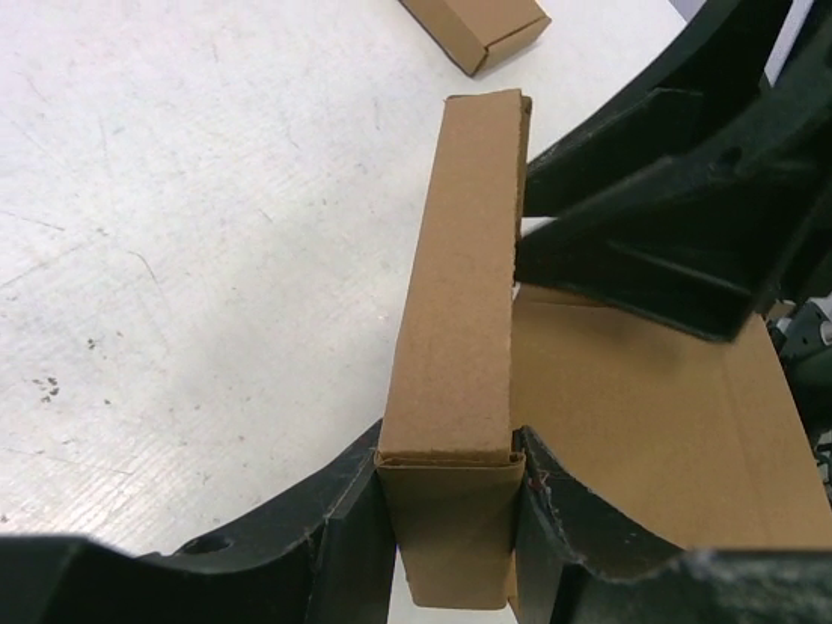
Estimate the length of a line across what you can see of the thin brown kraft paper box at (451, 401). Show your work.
Physical size ≈ 14.4 cm
Opposite edges: (448, 606), (456, 98)
Size in the image = √((456 − 448)² + (606 − 98)²) = 508 px
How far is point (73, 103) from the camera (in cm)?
29.8
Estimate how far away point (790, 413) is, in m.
0.219
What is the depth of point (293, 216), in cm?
33.5
